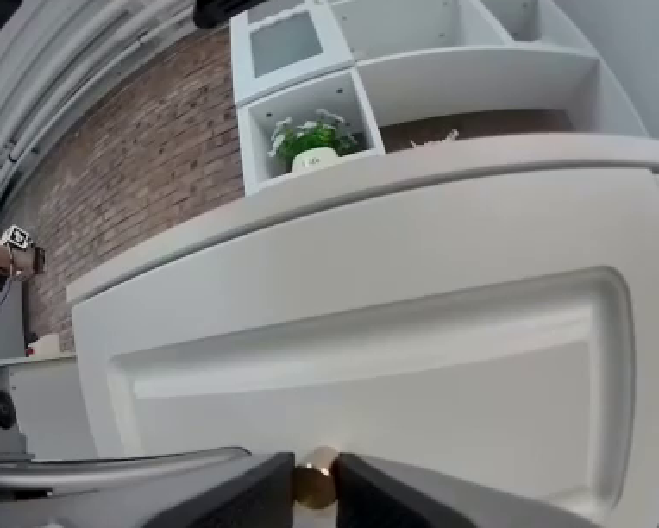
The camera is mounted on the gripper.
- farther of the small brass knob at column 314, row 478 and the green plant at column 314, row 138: The green plant.
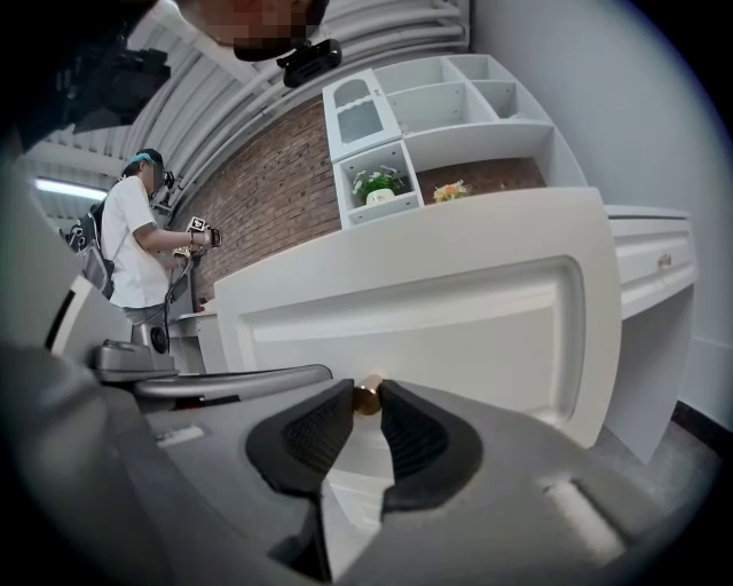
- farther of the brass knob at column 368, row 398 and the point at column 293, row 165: The point at column 293, row 165.
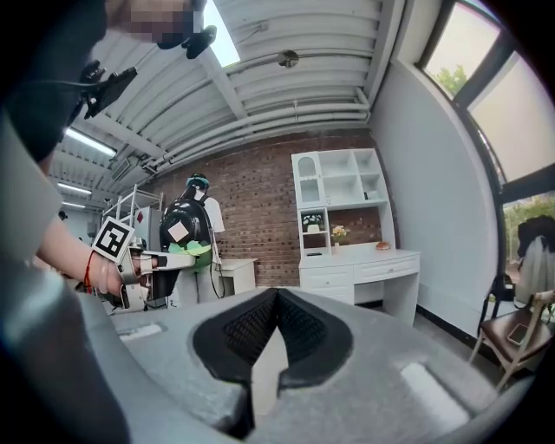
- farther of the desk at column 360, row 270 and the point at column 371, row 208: The point at column 371, row 208.
